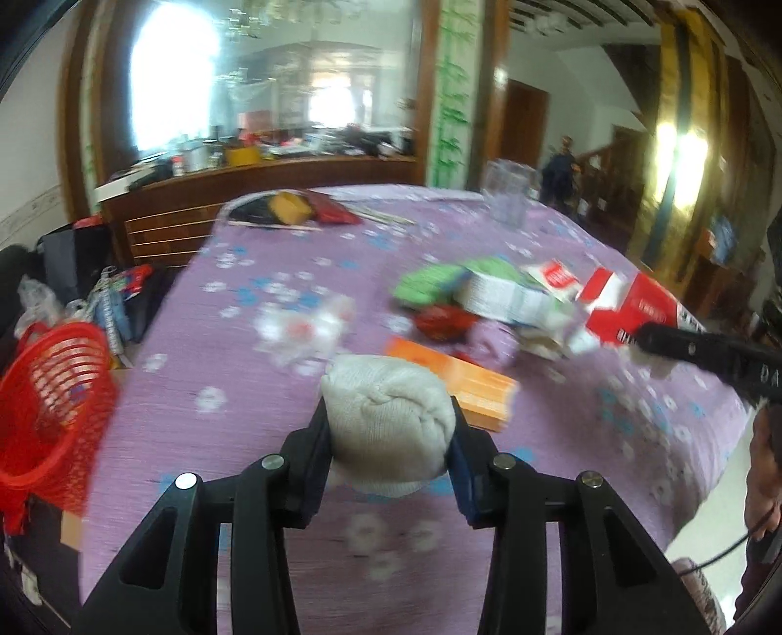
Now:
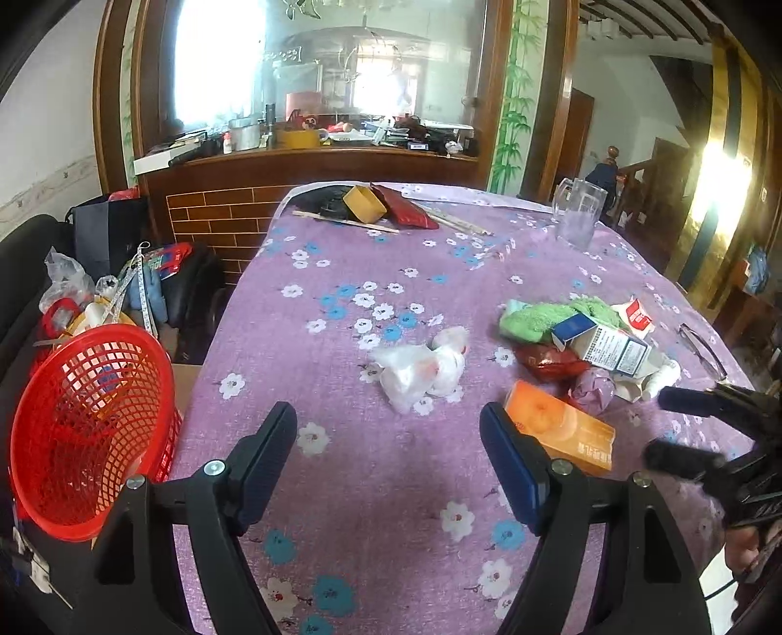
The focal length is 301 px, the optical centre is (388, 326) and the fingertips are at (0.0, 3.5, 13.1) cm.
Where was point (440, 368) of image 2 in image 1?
[314, 329]
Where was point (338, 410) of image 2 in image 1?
[235, 375]
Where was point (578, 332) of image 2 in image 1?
[458, 285]
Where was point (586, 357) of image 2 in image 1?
[471, 309]
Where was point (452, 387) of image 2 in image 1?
[333, 349]
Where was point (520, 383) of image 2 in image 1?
[399, 340]
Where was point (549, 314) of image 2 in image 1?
[435, 275]
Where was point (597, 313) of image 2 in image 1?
[493, 270]
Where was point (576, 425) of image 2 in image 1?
[459, 375]
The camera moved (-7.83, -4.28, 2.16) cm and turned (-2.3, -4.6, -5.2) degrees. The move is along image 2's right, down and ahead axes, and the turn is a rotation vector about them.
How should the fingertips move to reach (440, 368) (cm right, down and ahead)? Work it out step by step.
In image 1: (314, 329)
Lens distortion: small
Without the rotation = (314, 329) rotated by (2.3, 4.6, 5.2) degrees = (340, 311)
Disparity in x = 340 - 440 = -100 px
Pixels from centre = 340 - 388 = -48 px
Depth = (focal length * move right - pixels from centre * move ahead) / disparity = (301 * (-7.83) - (-48) * 2.16) / (-100) = (-2356.83 - (-103.68)) / (-100) = -2253.15 / (-100) = 22.5 cm
Right of the camera = (x - centre x) * depth / focal length = (440 - 388) * 22.5 / 301 = 3.9 cm
Down from the camera = (y - centre y) * depth / focal length = (368 - 326) * 22.5 / 301 = 3.1 cm
Offset = (right, down, depth) - fingertips = (3.9, 3.1, 22.5) - (0.0, 3.5, 13.1) = (3.9, -0.4, 9.4) cm
Between the fingers? no
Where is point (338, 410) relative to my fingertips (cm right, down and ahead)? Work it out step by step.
In image 1: (235, 375)
Lens distortion: too large to triangulate
Depth by eye ~ 22.0 cm
Right of the camera ~ -3.8 cm
Down from the camera ~ 6.4 cm
Offset = (right, down, depth) - fingertips = (-3.8, 6.4, 22.0) - (0.0, 3.5, 13.1) = (-3.8, 2.9, 8.9) cm
Between the fingers? no
